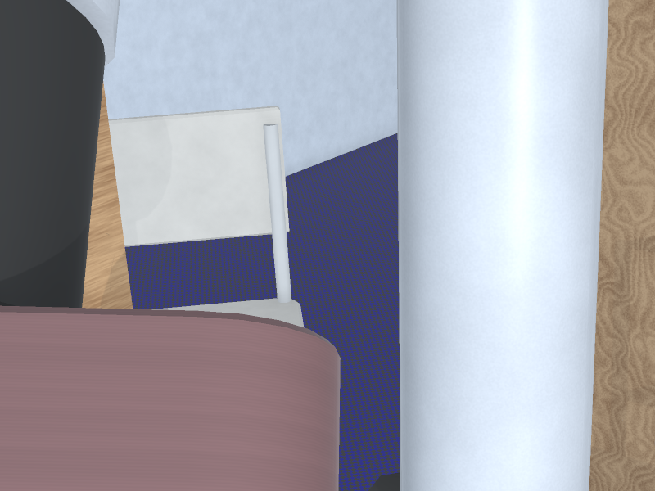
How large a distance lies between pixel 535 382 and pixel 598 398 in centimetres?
136.9

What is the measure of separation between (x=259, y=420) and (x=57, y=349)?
31 mm

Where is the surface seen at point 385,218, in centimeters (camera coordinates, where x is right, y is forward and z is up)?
(20.5, 416.4, 9.4)

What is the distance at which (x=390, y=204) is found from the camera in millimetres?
4307

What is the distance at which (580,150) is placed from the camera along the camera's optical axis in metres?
0.331

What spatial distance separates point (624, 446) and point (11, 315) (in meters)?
1.582

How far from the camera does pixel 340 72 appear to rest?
4.875 metres

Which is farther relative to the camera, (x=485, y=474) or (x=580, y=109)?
(x=485, y=474)

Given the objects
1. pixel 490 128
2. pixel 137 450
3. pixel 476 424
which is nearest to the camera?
pixel 137 450

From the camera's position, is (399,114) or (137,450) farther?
(399,114)

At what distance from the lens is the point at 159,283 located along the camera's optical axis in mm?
3712

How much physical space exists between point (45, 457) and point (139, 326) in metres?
0.023

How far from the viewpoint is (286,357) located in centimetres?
17.7

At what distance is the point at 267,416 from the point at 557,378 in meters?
0.189

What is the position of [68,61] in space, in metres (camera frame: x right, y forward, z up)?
(-0.045, 0.205, 0.032)

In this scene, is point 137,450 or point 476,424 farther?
point 476,424

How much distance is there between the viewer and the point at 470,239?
33.2 centimetres

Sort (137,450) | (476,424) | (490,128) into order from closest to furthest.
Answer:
1. (137,450)
2. (490,128)
3. (476,424)

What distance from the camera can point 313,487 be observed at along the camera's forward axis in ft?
0.573

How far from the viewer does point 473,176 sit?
326mm

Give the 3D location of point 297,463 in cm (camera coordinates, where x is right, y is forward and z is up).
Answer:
(-0.4, 17.3, -3.2)

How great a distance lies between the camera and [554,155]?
325mm

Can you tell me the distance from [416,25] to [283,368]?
175 millimetres
